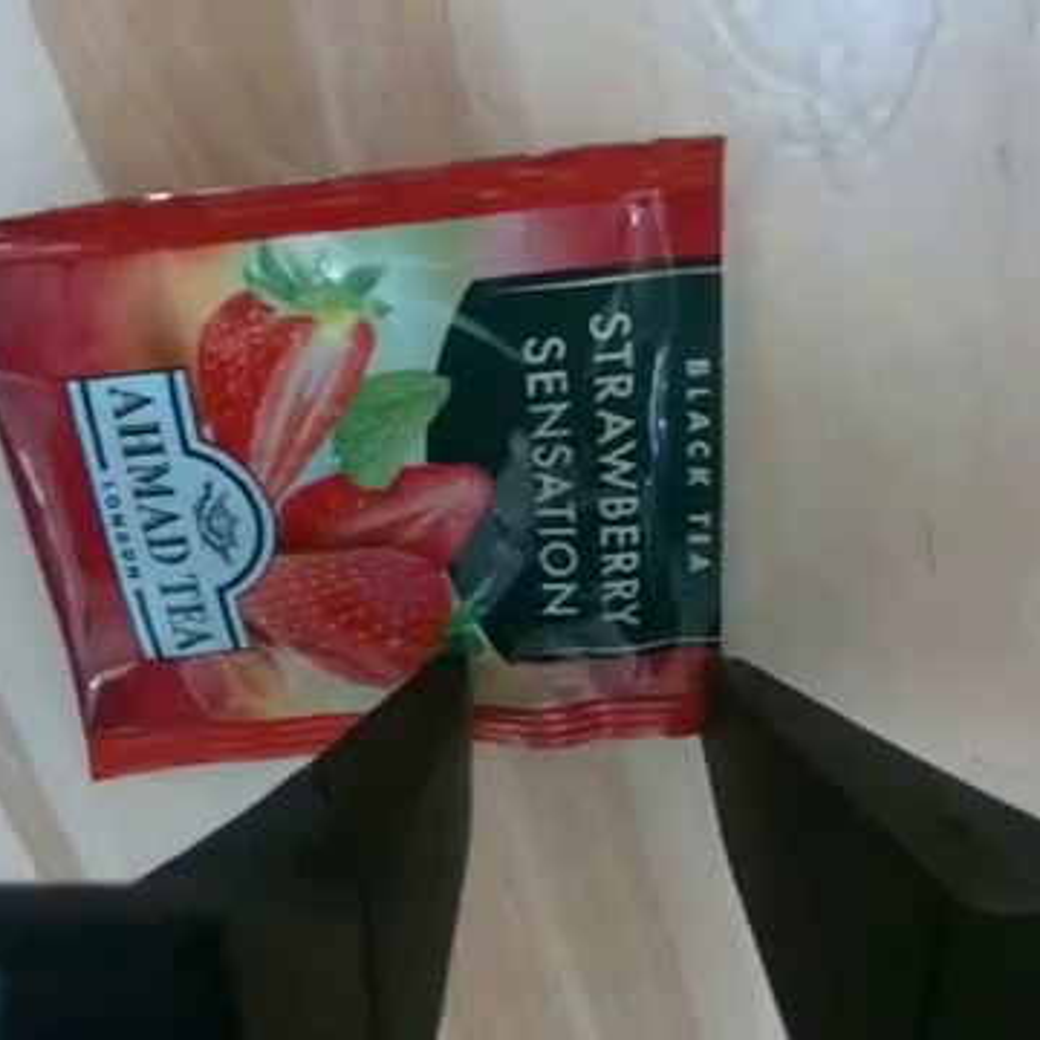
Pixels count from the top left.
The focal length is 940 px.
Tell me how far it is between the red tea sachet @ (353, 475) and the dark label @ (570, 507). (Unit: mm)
19 millimeters
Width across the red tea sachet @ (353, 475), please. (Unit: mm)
61 millimeters
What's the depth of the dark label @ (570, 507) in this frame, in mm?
82 millimeters
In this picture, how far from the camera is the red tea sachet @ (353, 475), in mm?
80 millimeters
